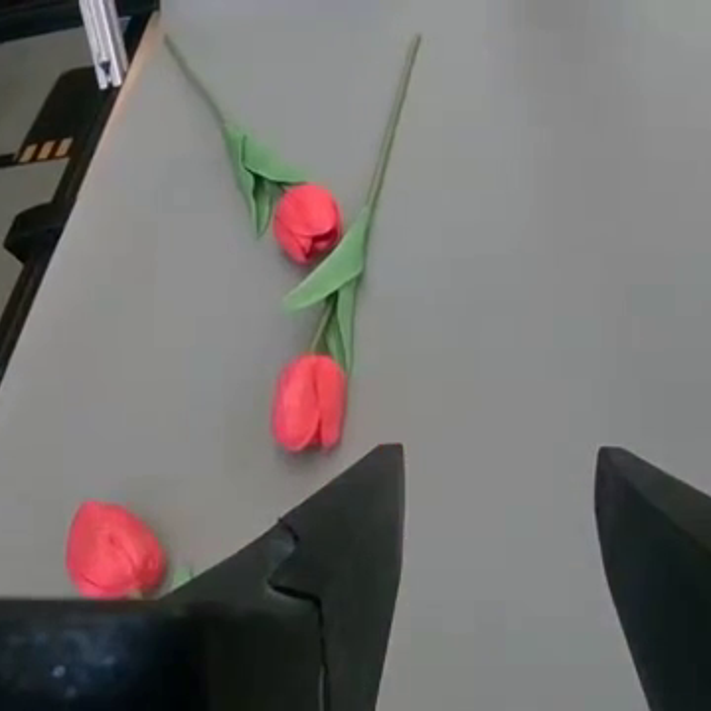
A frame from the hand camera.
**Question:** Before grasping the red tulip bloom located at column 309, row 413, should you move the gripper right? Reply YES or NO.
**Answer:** NO.

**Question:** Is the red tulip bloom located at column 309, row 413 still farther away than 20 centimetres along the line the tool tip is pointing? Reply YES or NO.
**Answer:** NO.

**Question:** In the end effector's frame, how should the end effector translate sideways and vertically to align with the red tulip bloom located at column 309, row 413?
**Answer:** Left: 7.0 centimetres, then down: 6.5 centimetres.

